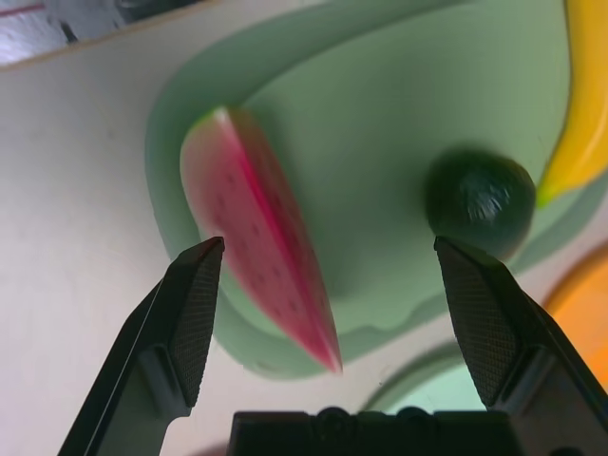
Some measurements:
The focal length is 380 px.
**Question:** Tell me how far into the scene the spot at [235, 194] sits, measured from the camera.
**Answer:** Approximately 6.5 inches.

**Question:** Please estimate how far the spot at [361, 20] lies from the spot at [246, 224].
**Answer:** Approximately 4.6 inches.

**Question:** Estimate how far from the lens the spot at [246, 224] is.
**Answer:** Approximately 6.7 inches.

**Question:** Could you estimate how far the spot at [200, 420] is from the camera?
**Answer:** Approximately 9.4 inches.

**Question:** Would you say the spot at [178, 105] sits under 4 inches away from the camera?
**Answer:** No.

